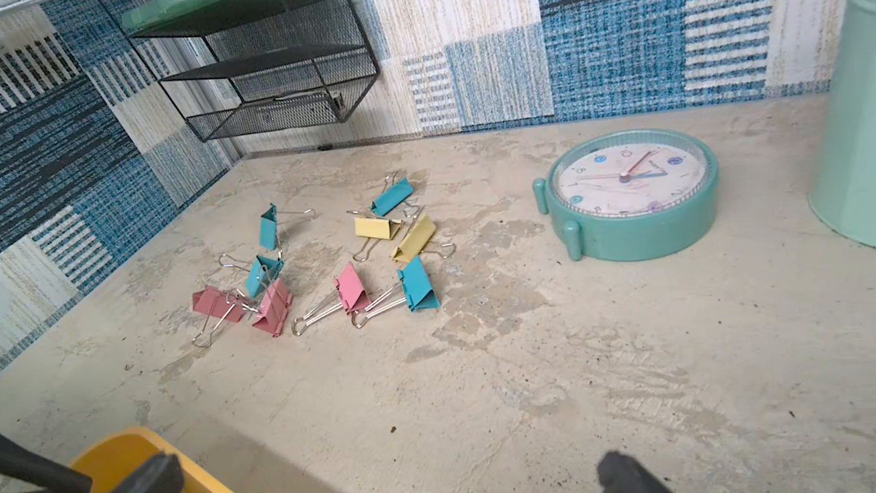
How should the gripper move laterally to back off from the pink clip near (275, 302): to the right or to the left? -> Right.
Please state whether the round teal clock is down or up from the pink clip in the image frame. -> Up.
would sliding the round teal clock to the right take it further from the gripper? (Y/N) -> Y.
